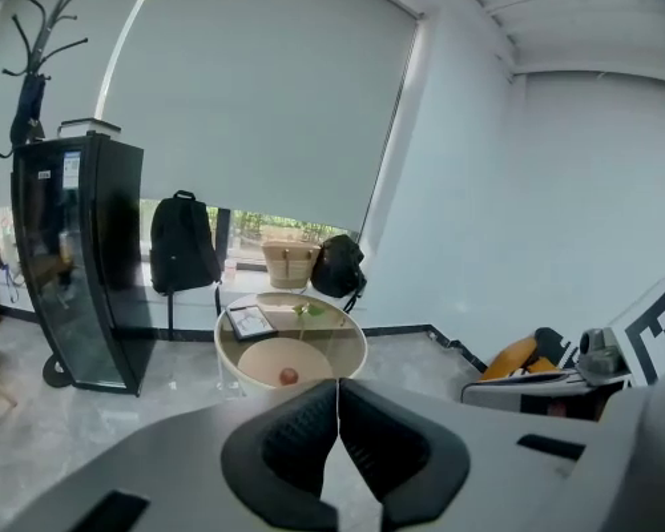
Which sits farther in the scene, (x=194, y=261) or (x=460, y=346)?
(x=460, y=346)

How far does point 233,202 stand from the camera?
3.731 feet

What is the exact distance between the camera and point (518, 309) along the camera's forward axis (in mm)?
1270

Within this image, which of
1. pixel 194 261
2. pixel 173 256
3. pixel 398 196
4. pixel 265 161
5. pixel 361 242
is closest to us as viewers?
pixel 173 256

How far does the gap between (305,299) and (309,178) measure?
76.0 cm

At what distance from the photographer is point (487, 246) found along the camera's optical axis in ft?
5.170

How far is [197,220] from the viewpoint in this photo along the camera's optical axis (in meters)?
0.998

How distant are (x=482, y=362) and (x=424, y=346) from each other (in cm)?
56.1

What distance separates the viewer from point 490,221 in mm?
1559

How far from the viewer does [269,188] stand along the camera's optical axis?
1.183 metres

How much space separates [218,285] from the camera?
1.080 m

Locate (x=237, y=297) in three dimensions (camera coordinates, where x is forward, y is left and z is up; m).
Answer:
(1.112, 0.555, -0.178)

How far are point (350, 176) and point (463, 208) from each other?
3.226ft

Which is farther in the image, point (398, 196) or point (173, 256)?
point (398, 196)

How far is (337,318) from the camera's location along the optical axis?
3.311 feet

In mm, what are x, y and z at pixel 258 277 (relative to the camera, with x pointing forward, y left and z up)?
(1344, 506, -75)

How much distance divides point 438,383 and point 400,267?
0.928m

